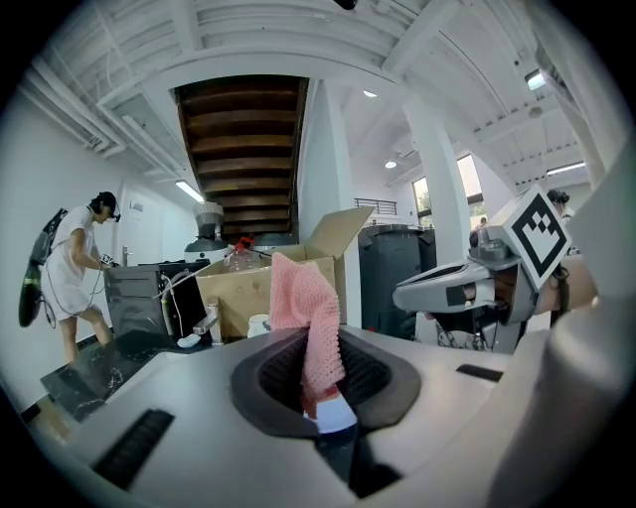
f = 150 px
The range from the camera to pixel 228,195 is one thousand nine hundred forty-one millimetres.
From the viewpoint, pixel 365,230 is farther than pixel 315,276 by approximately nine hundred nineteen millimetres.
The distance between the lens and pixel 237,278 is four hundred eighty-nine millimetres.
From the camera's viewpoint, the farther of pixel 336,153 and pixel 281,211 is pixel 281,211.
